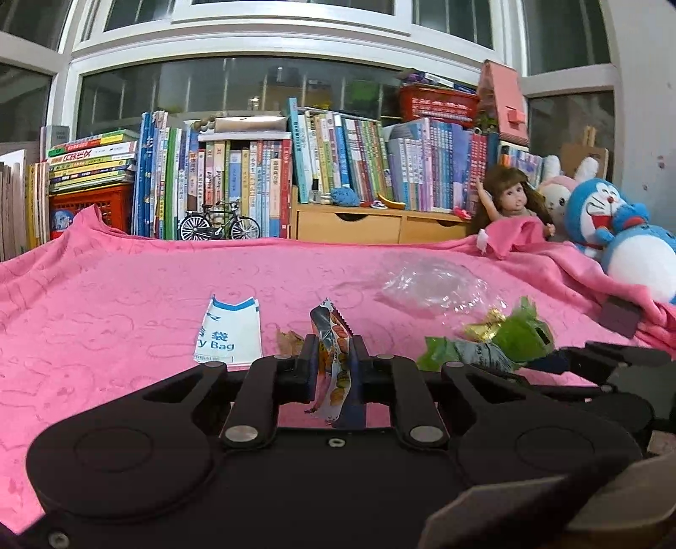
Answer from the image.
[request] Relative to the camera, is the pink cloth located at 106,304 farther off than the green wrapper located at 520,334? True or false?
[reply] True.
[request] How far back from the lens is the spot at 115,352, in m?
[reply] About 0.243 metres.
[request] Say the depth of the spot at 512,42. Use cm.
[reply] About 77.0 centimetres.
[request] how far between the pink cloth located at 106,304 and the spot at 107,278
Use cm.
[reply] About 10.2 centimetres.
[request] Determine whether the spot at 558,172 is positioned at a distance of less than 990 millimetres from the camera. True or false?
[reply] True.
